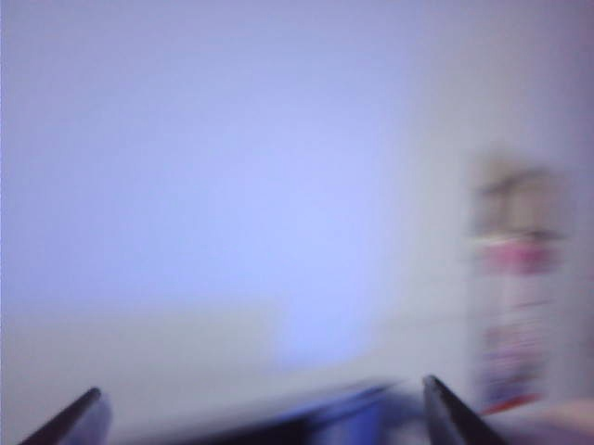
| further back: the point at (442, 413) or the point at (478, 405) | The point at (478, 405). |
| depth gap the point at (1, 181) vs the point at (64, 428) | 30.6 cm. |
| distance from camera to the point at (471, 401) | 79.7 cm. |
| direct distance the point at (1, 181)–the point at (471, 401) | 81.2 cm. |
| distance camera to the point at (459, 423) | 7.8 cm. |
